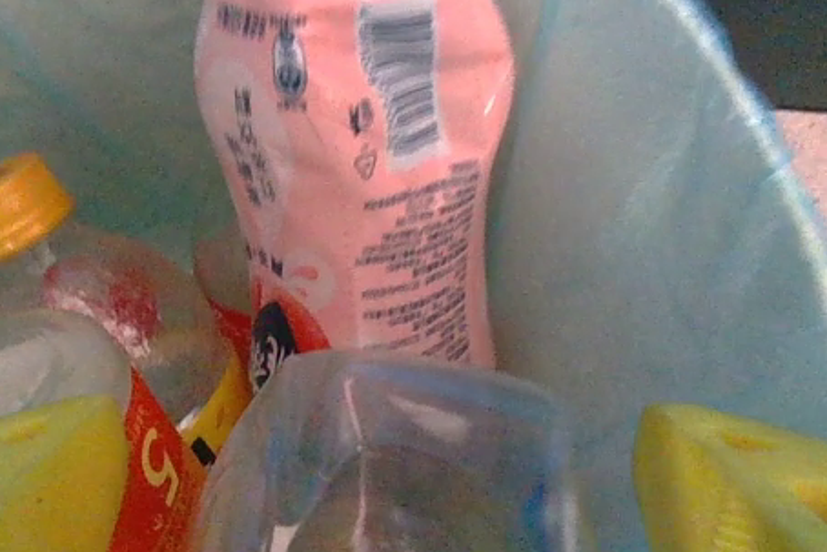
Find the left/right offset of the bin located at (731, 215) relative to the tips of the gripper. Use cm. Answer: Right: 6.1 cm.
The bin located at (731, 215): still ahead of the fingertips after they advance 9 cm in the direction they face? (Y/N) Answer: N.
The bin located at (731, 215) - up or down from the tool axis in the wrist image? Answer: Up.
